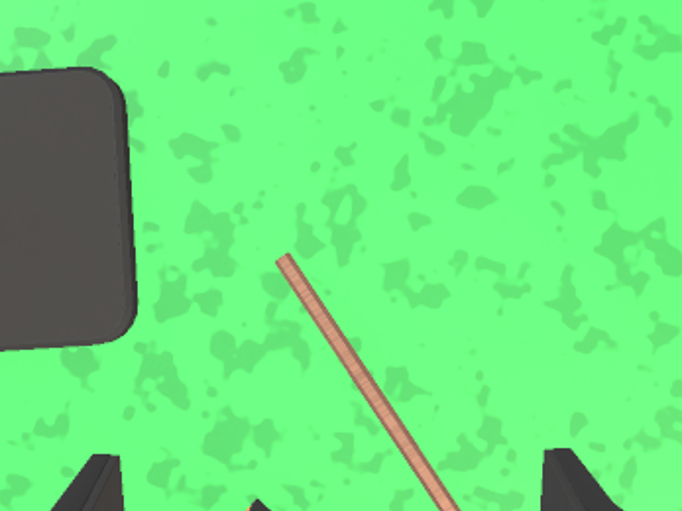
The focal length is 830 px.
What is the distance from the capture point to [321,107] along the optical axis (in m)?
0.210

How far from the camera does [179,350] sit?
0.209 metres

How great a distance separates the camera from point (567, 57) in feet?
0.687

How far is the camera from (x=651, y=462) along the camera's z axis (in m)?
0.204

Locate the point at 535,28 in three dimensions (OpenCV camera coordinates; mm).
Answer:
(49, -57, 210)

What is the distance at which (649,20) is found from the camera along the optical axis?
0.209 m

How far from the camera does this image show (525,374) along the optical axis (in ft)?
0.676

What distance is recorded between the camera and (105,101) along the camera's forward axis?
8.01 inches

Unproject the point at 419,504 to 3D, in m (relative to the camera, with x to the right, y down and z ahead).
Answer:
(0.019, 0.062, 0.205)

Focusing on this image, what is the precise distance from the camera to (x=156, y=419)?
0.208 metres

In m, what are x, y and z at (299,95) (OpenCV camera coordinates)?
(-0.010, -0.041, 0.211)

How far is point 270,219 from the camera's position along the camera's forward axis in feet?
0.687
